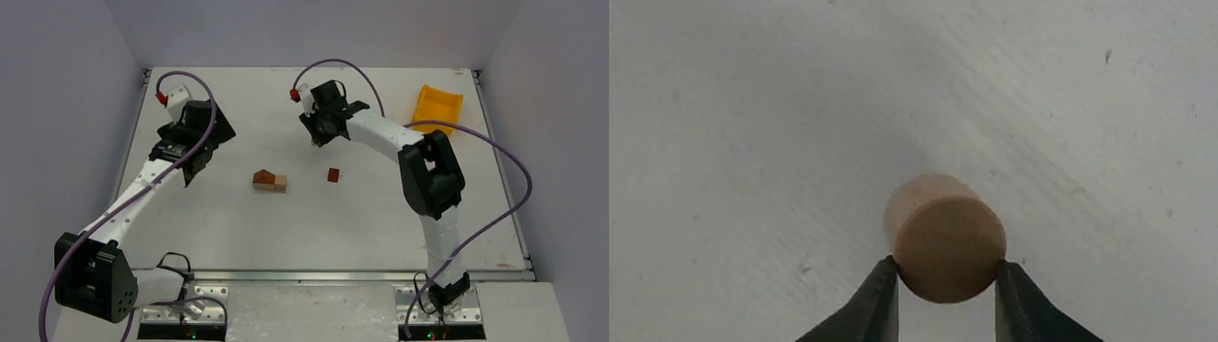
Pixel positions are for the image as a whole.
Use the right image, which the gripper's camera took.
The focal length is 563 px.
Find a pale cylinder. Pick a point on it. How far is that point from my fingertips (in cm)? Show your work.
Where the fingertips would meet: at (951, 260), depth ≈ 14.9 cm
Pale cylinder: at (946, 231), depth ≈ 14.0 cm
Forward = object depth - fingertip depth = 14.0 - 14.9 = -0.9 cm
Right of the fingertips ≈ -0.1 cm
Down from the fingertips ≈ -0.8 cm
Total distance = √(forward² + right² + down²) = √((-0.9)² + (-0.1)² + (-0.8)²) = 1.2 cm
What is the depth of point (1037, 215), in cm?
21.0
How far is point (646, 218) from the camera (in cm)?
19.8
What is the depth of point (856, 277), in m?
0.209
